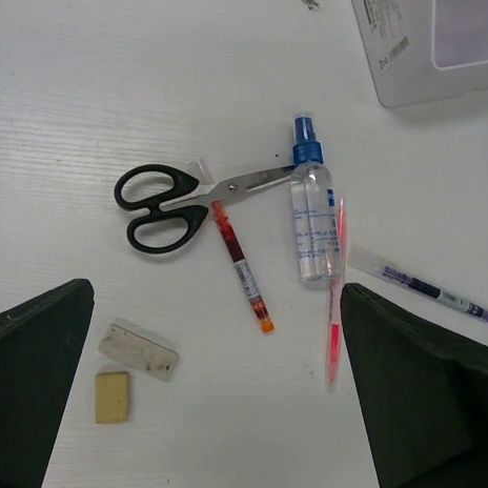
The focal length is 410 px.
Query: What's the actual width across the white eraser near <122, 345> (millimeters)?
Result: That'd be about 21 millimeters.
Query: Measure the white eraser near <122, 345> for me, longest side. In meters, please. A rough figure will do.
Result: around 0.05 meters
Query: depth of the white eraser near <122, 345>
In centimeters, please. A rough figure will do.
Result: I'd estimate 29 centimeters.
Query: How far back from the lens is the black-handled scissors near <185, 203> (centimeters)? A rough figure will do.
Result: Roughly 30 centimeters from the viewpoint.
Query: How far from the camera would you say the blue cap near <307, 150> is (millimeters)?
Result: It's roughly 316 millimeters from the lens.
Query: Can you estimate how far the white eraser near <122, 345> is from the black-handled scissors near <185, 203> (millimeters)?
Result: Just about 111 millimeters.
